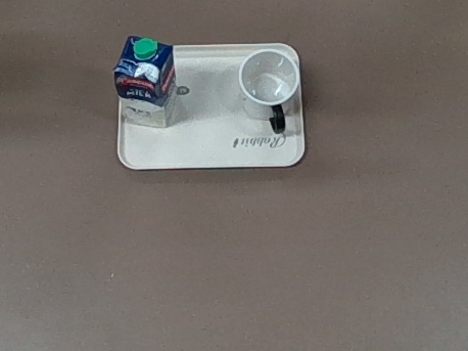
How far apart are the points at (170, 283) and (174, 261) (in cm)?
3.5
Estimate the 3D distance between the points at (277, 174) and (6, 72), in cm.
49.9
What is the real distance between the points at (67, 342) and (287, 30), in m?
0.627
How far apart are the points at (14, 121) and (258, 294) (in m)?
0.495
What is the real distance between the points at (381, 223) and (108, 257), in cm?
43.2
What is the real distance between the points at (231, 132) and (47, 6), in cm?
40.9
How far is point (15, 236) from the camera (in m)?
1.074
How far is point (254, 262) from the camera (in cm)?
104.5
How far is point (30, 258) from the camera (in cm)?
105.7
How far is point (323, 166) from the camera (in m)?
1.097
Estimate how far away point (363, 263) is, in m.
1.040
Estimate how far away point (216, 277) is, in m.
1.039
